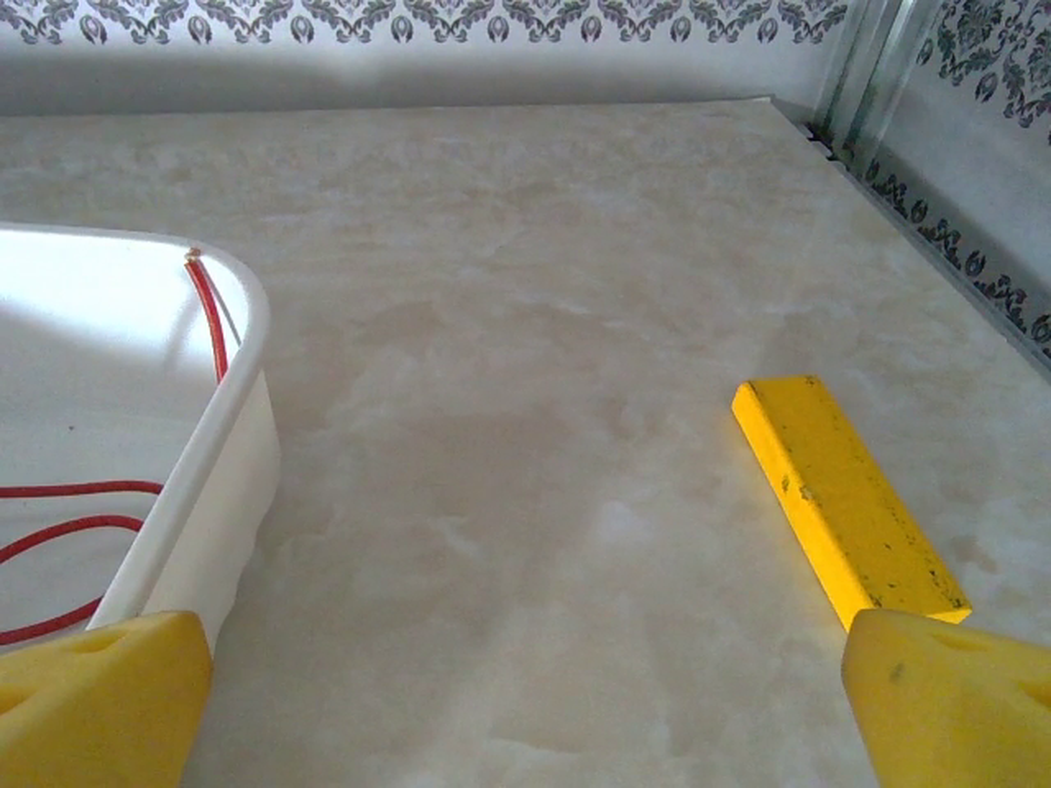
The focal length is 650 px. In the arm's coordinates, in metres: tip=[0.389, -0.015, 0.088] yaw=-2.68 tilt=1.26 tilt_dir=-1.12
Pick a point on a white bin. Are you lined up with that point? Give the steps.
White bin: pixel (222, 452)
Spot straight below the gripper: below the image
Gap right in the image ≈ -0.069 m
Gap up in the image ≈ 0.056 m
Image right, in the arm's axes = (cos(yaw), sin(yaw)) = (cos(-2.68), sin(-2.68)) = (-0.895, -0.445)
Image up, in the arm's axes = (-sin(yaw), cos(yaw)) = (0.445, -0.895)
Move = gap right * image right + gap up * image up = -0.069 * (-0.895, -0.445) + 0.056 * (0.445, -0.895) = (0.087, -0.019) m
Goal = tip + move = (0.389, -0.015) + (0.087, -0.019) = (0.476, -0.034) m
Distance to move = sqrt(0.087^2 + (-0.019)^2) = 0.089 m
Lined up (within 0.02 m)? 0.089 >= 0.02, so no
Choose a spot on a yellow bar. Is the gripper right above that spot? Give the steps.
Yellow bar: pixel (841, 493)
Spot straight below the gripper: below the image
Gap right in the image ≈ 0.096 m
Gap up in the image ≈ 0.077 m
Image right, in the arm's axes = (cos(yaw), sin(yaw)) = (cos(-2.68), sin(-2.68)) = (-0.895, -0.445)
Image up, in the arm's axes = (-sin(yaw), cos(yaw)) = (0.445, -0.895)
Move = gap right * image right + gap up * image up = 0.096 * (-0.895, -0.445) + 0.077 * (0.445, -0.895) = (-0.052, -0.112) m
Goal = tip + move = (0.389, -0.015) + (-0.052, -0.112) = (0.337, -0.127) m
Distance to move = sqrt((-0.052)^2 + (-0.112)^2) = 0.123 m
Lined up (within 0.02 m)? 0.123 >= 0.02, so no
